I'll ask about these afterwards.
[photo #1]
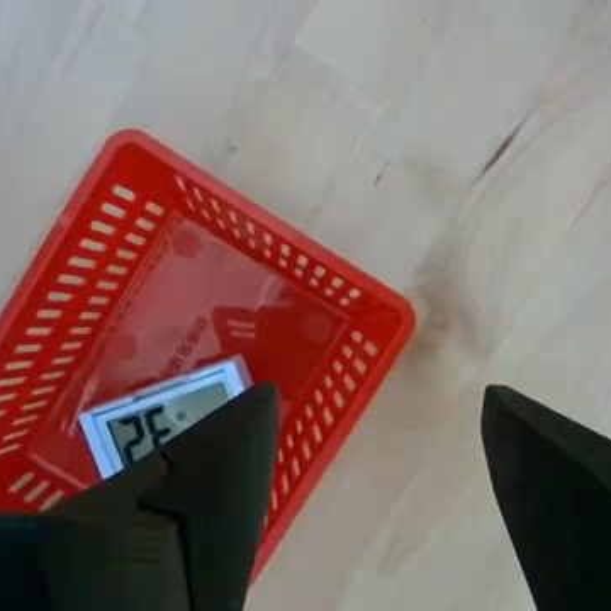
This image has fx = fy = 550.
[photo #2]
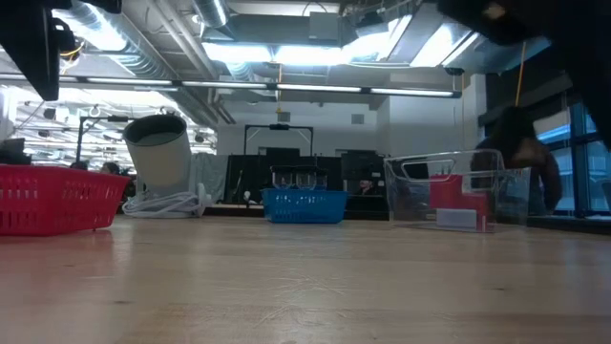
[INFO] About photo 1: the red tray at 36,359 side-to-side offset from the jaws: 11.5 cm left
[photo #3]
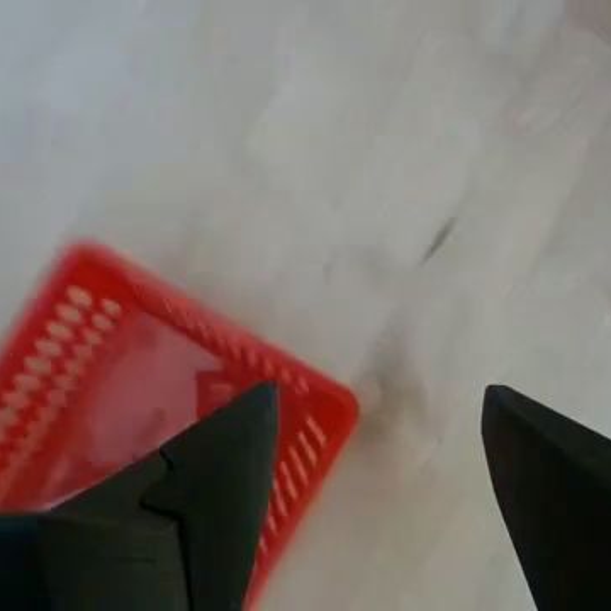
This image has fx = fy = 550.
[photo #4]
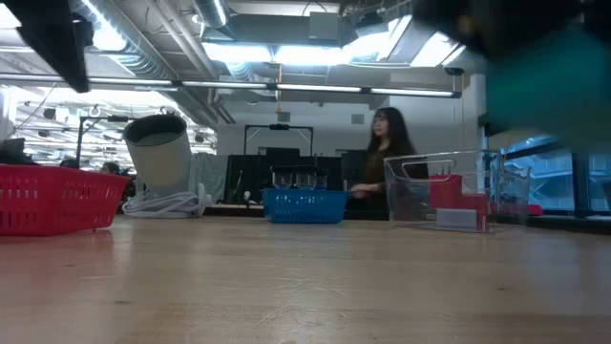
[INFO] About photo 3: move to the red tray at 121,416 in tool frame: 9.7 cm left, 6.5 cm down and 10.5 cm forward
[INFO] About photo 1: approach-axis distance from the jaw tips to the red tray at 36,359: 8.2 cm
